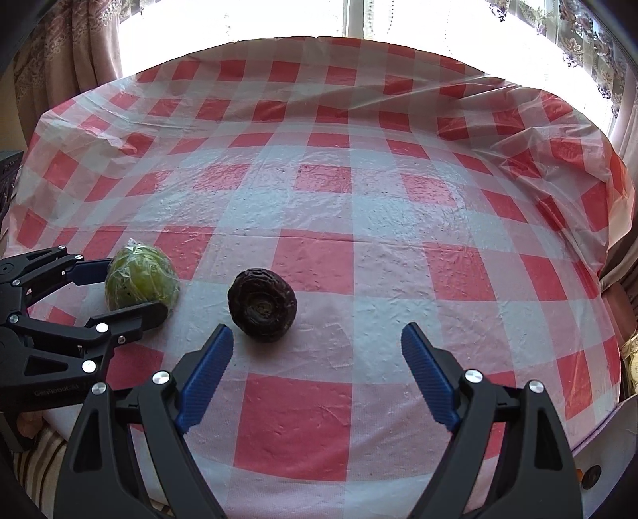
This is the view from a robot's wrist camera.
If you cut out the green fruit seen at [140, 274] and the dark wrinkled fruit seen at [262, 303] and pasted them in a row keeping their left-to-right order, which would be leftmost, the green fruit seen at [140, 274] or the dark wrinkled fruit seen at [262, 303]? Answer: the green fruit
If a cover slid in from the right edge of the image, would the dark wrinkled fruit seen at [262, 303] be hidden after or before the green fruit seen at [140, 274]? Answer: before
